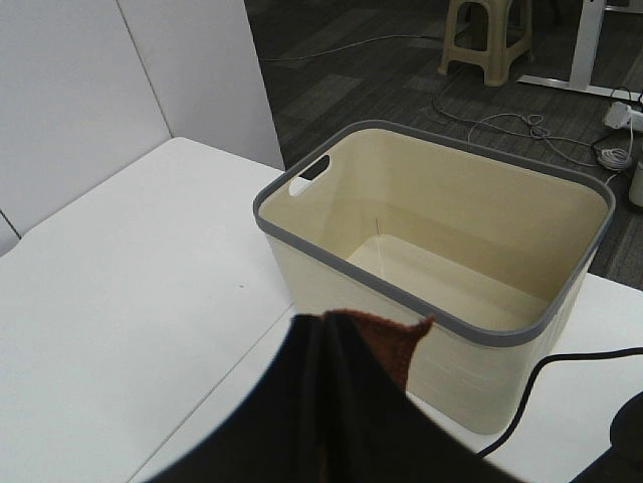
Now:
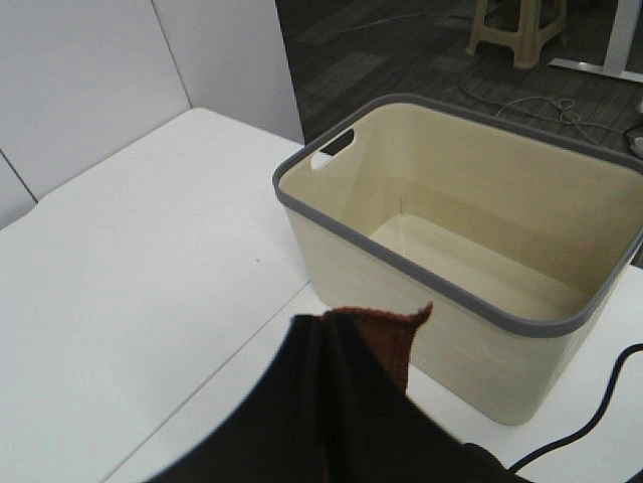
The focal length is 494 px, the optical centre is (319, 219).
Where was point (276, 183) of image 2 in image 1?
[256, 210]
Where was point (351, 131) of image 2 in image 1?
[326, 157]
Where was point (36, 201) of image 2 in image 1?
[19, 237]
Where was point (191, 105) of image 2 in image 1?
[171, 134]
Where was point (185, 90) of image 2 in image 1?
[165, 120]
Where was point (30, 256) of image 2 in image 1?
[15, 290]
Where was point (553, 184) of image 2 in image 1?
[515, 202]
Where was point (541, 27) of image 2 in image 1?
[508, 46]
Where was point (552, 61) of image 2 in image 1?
[520, 78]
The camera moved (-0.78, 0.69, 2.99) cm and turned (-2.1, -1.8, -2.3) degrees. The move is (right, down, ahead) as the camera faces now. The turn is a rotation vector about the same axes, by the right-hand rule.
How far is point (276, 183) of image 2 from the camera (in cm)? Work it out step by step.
Match in image 1: (256, 210)
Lens distortion: small
With the camera's turn undone = (256, 210) rotated by (2.1, 1.8, 2.3) degrees = (272, 190)
Disparity in y = 190 − 183 = 7 px, too small to triangulate
Depth by eye ≈ 57.1 cm
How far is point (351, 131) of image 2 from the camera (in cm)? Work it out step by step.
Match in image 1: (326, 157)
Lens distortion: small
With the camera's turn undone = (326, 157) rotated by (2.1, 1.8, 2.3) degrees = (344, 139)
Disparity in y = 139 − 131 = 8 px, too small to triangulate
Depth by eye ≈ 67.8 cm
